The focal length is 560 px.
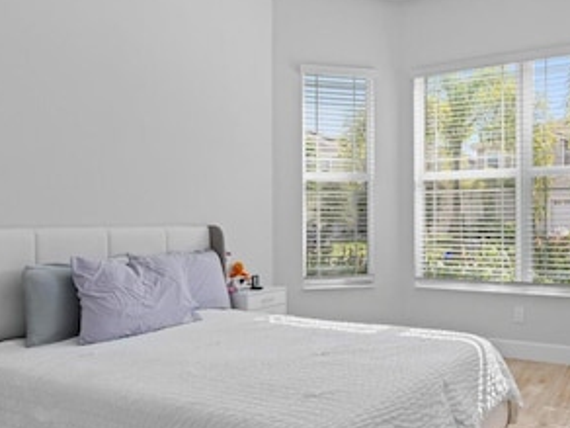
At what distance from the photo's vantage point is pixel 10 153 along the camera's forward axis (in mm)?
3094

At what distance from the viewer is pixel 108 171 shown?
3.53m

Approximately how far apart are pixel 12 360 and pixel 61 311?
37 cm

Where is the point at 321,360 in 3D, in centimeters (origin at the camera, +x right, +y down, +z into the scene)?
(16, 59, 228)

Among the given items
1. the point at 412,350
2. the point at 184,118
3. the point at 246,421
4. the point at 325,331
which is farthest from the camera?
the point at 184,118

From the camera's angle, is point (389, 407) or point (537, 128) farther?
point (537, 128)

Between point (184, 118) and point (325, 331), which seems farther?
point (184, 118)

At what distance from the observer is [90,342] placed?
2780 millimetres

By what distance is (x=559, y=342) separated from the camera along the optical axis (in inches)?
159

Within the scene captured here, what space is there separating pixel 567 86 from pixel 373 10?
1.79 m

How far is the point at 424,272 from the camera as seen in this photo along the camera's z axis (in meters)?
4.78

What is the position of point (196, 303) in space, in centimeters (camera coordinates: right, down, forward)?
(-49, 52, 342)

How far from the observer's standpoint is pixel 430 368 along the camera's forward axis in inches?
83.9

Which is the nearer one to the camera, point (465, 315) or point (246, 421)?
point (246, 421)

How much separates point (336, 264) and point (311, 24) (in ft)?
6.71

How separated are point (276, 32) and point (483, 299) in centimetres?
279

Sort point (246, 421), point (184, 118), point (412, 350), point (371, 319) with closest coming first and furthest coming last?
point (246, 421)
point (412, 350)
point (184, 118)
point (371, 319)

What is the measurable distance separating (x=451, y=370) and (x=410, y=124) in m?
3.00

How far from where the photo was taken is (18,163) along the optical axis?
123 inches

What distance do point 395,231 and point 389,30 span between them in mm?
1776

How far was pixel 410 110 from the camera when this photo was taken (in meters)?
4.79

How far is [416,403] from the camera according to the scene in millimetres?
1889

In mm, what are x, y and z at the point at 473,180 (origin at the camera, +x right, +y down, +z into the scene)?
(1576, -276, 4491)
